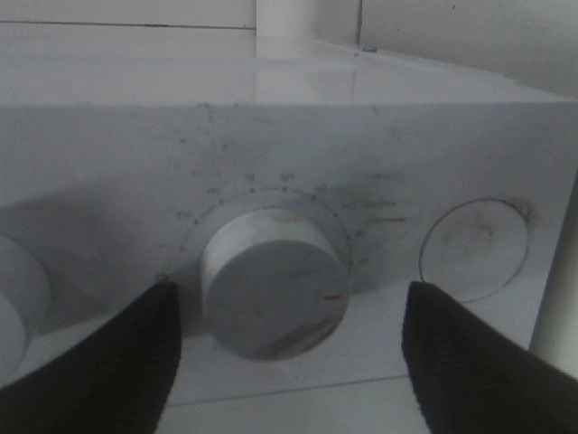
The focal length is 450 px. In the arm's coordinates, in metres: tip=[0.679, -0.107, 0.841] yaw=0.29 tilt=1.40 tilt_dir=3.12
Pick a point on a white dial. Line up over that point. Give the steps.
White dial: at (274, 282)
Going straight down, the gripper lands at: (289, 318)
Gap right in the image ~ 0.010 m (as if seen from straight overhead; perspective puts the point's pixel left of the landing spot)
Gap up in the image ~ 0.012 m
Image right, in the arm's axes = (cos(yaw), sin(yaw)) = (cos(0.29), sin(0.29)) = (0.958, 0.286)
Image up, in the arm's axes = (-sin(yaw), cos(yaw)) = (-0.286, 0.958)
Move = gap right * image right + gap up * image up = 0.010 * (0.958, 0.286) + 0.012 * (-0.286, 0.958) = (0.006, 0.014) m
Goal = tip + move = (0.679, -0.107) + (0.006, 0.014) = (0.685, -0.093) m
Distance to move = sqrt(0.006**2 + 0.014**2) = 0.015 m
Lined up before moving (within 0.02 m)? 0.015 < 0.02, so yes
